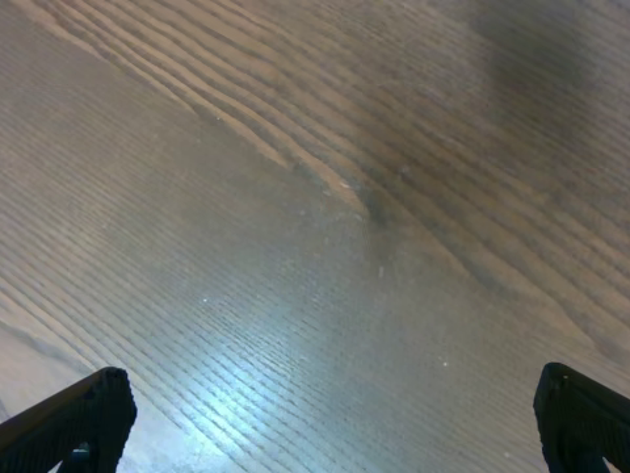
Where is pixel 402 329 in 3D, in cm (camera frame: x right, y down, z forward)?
(5.5, 5.8, 26.8)

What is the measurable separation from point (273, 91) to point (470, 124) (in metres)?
0.132

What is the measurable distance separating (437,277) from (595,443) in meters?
0.196

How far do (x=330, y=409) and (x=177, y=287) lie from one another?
127mm

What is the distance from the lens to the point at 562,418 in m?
0.084

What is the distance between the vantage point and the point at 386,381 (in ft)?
0.875

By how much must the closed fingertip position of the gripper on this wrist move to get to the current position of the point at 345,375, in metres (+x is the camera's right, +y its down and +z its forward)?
(0.019, 0.054, 0.174)

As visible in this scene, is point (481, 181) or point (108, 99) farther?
point (108, 99)

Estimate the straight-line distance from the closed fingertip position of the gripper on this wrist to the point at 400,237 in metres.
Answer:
0.188

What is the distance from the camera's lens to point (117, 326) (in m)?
0.286

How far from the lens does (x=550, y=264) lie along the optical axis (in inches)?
10.32

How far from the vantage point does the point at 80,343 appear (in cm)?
28.8

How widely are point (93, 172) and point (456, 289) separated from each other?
255 mm

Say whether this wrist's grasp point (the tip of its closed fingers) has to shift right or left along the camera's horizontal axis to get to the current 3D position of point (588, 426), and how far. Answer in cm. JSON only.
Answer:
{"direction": "right", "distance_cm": 4.9}

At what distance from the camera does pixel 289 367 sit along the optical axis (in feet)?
0.897

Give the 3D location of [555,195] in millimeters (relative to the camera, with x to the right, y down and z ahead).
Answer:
(152, -26, 265)

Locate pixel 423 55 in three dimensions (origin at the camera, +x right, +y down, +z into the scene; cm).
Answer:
(7.2, -11.9, 28.0)

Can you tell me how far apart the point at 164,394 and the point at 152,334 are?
1.58 inches

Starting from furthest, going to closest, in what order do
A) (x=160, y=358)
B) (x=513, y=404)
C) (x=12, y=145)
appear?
(x=12, y=145) → (x=160, y=358) → (x=513, y=404)

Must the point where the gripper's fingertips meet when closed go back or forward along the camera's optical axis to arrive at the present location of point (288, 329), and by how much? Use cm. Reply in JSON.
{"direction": "forward", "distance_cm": 18.0}

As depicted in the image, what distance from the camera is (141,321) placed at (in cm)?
28.5

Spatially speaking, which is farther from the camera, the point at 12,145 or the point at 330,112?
the point at 12,145

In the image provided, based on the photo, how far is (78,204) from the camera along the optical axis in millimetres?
295

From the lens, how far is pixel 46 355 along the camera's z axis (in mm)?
290

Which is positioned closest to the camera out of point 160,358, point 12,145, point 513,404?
point 513,404

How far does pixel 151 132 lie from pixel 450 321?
0.772 feet
